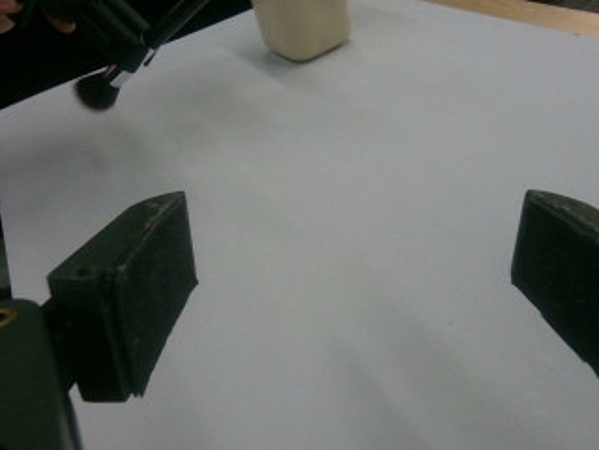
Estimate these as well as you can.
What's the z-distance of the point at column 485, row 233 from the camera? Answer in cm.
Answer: 22.5 cm
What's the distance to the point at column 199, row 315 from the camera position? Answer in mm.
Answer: 231 mm
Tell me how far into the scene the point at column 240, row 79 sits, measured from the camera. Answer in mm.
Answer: 435 mm
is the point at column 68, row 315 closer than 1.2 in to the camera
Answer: nope
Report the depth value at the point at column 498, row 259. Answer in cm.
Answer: 21.1 cm
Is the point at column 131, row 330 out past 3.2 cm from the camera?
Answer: yep
